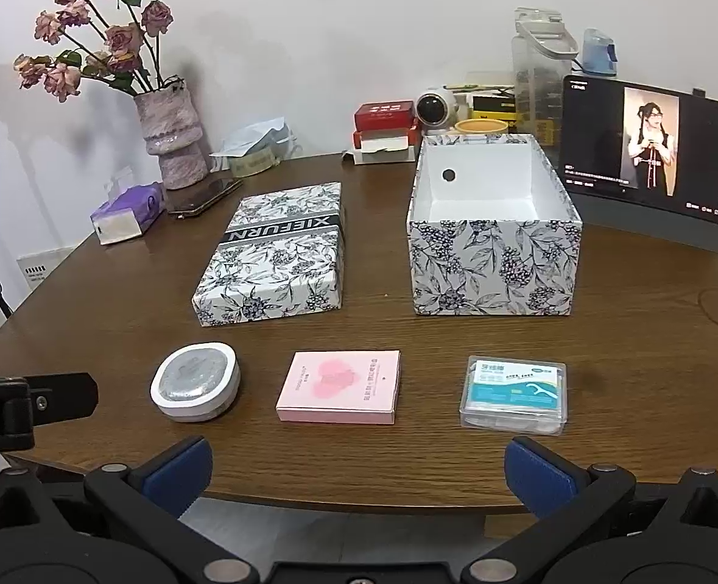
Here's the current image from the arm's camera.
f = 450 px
[request] Please tell me the depth of the floral open box at column 494, row 267 as seen from the camera.
[reply] From the lens, the floral open box at column 494, row 267 is about 39.3 centimeters away.
[request] how far away is the flat pink box at column 340, row 387 from the camera in this shot
[reply] The distance between the lens and the flat pink box at column 340, row 387 is 35.6 centimeters.
[request] How far does the camera sit from the playing tablet at column 649, row 148?
[reply] The camera's distance to the playing tablet at column 649, row 148 comes out to 55.5 centimeters.
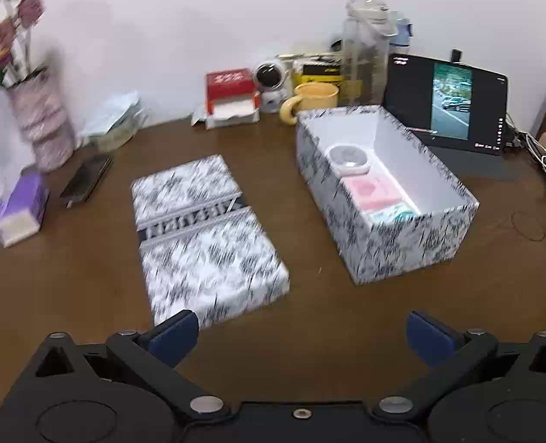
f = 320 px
[request] Please tell me the depth of the open box at column 402, row 243 as seen from the camera.
[reply] From the lens, the open box at column 402, row 243 is about 33.8 centimeters away.
[request] how far away is the lid at column 203, row 233 from the camera in this shot
[reply] The distance between the lens and the lid at column 203, row 233 is 40.7 centimeters.
[request] How far does the camera sit from the spot at column 437, row 266?
[reply] The camera's distance to the spot at column 437, row 266 comes out to 38.9 centimeters.
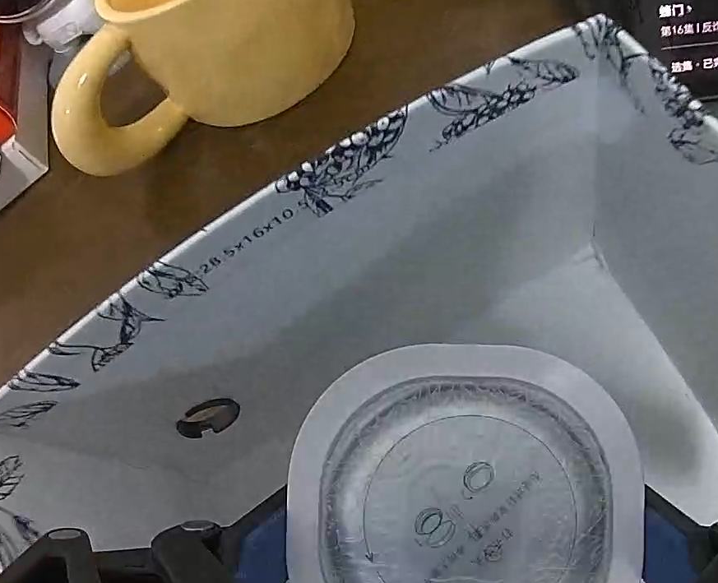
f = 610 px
[request] Please tell me the depth of the spot at column 474, row 279 as seen from the camera.
[reply] From the lens, the spot at column 474, row 279 is about 16.3 centimeters away.
[request] how far away is the floral box at column 616, row 196 from the camera in this shot
[reply] The distance between the lens and the floral box at column 616, row 196 is 13.7 centimeters.
[request] How far does the camera sit from the spot at column 628, row 95?
[reply] The camera's distance to the spot at column 628, row 95 comes out to 10.4 centimeters.
